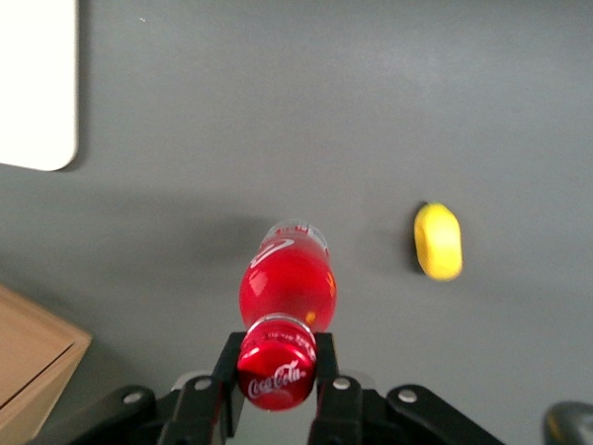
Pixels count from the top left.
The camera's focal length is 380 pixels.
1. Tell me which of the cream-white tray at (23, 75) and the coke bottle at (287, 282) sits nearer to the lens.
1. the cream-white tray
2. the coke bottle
2
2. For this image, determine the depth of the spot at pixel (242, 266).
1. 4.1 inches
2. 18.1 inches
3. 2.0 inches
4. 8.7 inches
2
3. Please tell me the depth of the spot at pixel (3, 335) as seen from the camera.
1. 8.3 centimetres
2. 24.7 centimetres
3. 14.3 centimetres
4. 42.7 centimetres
4
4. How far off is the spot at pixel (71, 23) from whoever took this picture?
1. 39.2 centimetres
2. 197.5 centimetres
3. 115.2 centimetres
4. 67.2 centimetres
1
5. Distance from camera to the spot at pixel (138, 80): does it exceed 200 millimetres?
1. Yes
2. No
1
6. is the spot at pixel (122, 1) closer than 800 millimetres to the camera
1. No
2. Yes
2
